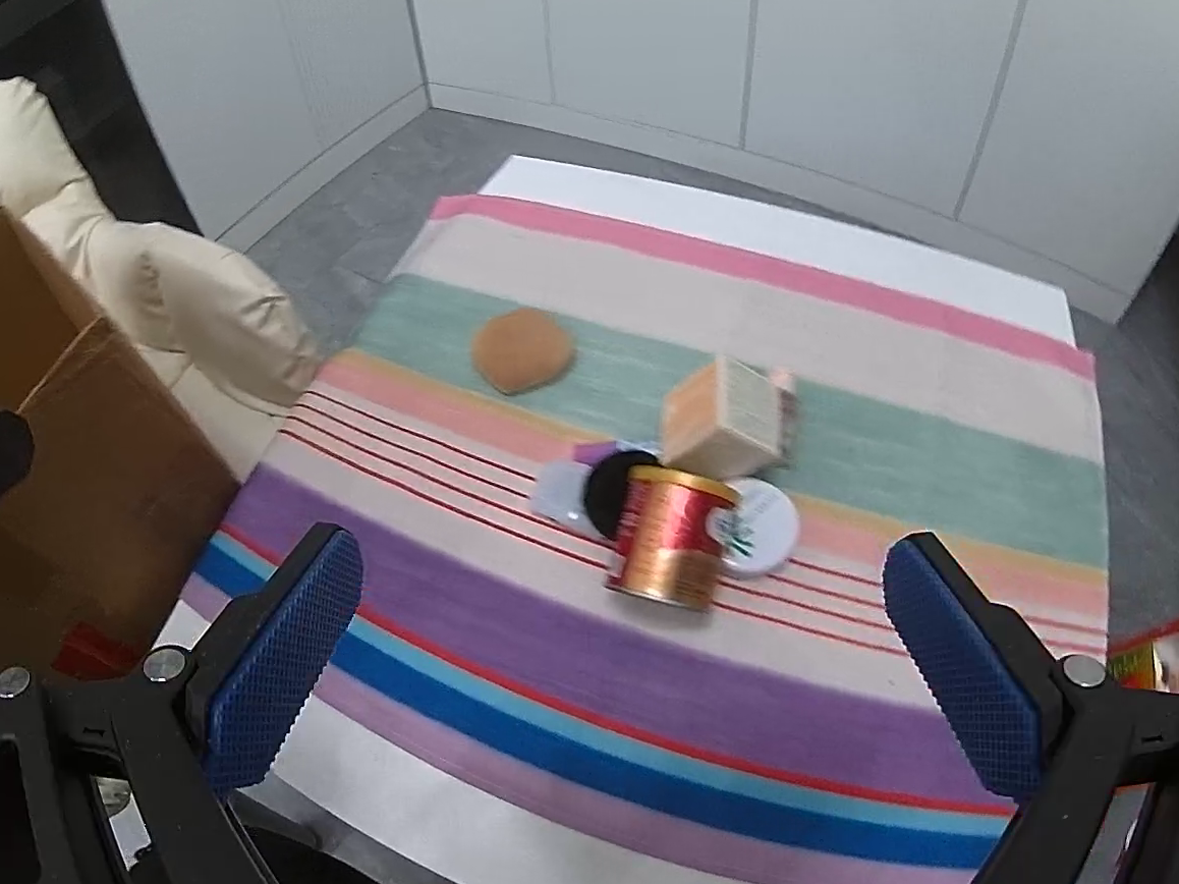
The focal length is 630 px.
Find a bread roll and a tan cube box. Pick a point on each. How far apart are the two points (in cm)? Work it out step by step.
Bread roll: at (521, 348), depth ≈ 41.5 cm
Tan cube box: at (723, 418), depth ≈ 31.4 cm
Difference in the image plane ≈ 12.3 cm
Depth difference = 41.5 - 31.4 = 10.1 cm
Straight-line distance = √(difference in the image plane² + depth difference²) = √(12.3² + 10.1²) = 15.9 cm
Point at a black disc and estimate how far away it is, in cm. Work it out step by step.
Position in the image: (605, 495)
Edges: (590, 523), (636, 449)
Size in pixels = √((636 - 590)² + (523 - 449)²) = 87 px
True size ≈ 4.7 cm
Distance = focal length · true size / size in pixels = 630 · 4.7 / 87 = 34.0 cm
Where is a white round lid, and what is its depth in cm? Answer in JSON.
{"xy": [759, 526], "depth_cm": 32.5}
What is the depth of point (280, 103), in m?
1.17
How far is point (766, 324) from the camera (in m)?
0.44
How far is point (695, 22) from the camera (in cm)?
109.3
